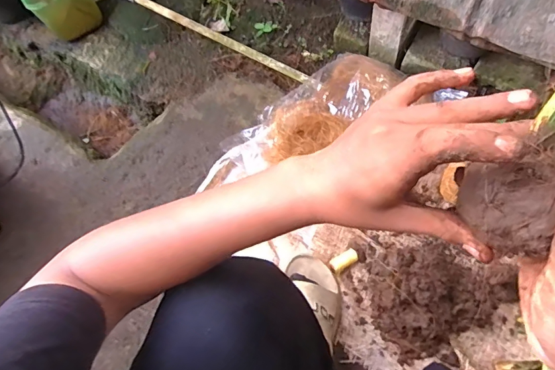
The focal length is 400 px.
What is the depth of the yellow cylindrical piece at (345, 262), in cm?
76.1
